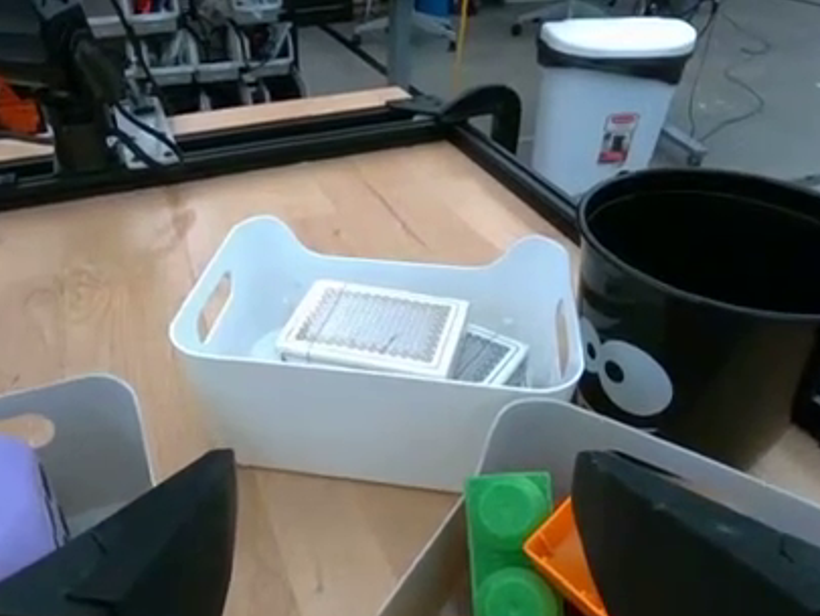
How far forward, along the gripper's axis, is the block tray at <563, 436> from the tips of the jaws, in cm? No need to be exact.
15cm
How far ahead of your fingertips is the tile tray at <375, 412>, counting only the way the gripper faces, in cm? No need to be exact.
18cm
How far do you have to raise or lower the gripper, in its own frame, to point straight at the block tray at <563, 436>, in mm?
68mm down
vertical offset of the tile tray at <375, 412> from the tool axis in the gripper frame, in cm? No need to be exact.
7cm down
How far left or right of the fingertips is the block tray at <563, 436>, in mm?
79mm right
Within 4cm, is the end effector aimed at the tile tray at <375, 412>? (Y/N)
N
